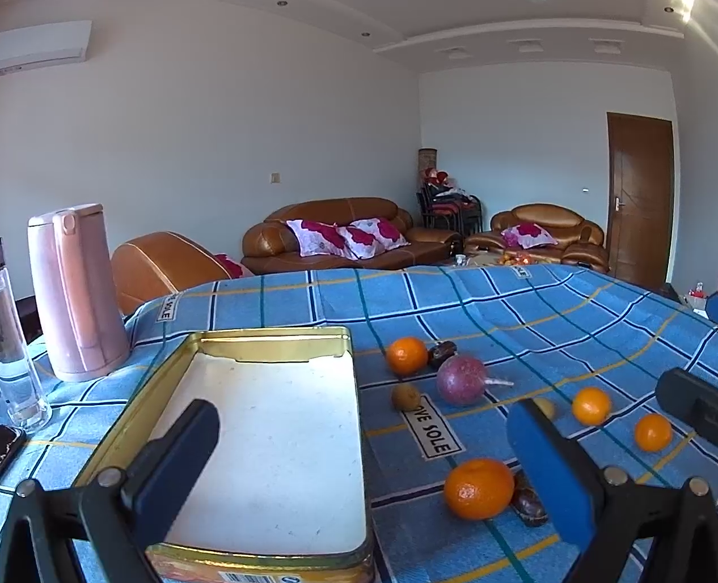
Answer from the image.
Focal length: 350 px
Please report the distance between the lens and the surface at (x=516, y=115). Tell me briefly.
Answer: Maybe 369.4cm.
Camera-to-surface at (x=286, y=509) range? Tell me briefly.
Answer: I'd estimate 19.9cm.
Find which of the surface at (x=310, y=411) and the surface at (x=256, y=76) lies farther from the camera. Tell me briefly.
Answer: the surface at (x=256, y=76)
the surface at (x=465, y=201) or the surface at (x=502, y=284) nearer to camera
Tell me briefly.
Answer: Pretty sure it's the surface at (x=502, y=284).
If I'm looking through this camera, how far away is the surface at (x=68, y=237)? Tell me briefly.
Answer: Depth: 27.9cm.
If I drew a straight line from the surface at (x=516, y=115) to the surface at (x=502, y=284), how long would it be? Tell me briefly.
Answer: Best guess: 422.3cm.
